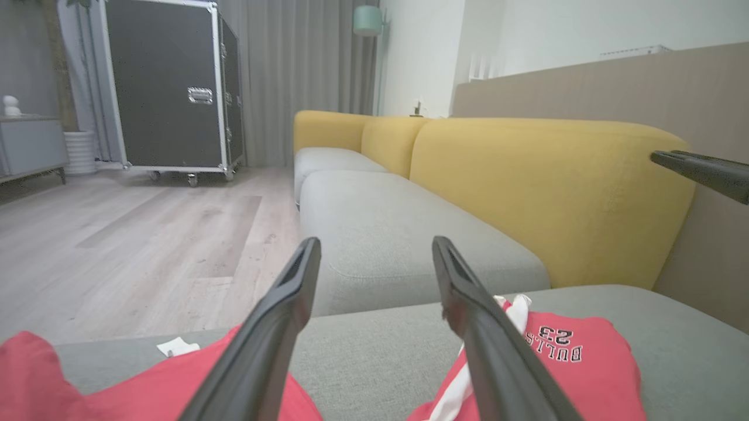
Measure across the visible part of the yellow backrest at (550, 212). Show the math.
Actual size ≈ 43.1 cm
Edge pixels: (549, 273), (554, 120)
Size in pixels = √((554 − 549)² + (273 − 120)²) = 153 px
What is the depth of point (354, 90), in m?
3.32
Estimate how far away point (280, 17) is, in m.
2.89
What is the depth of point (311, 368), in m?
0.29
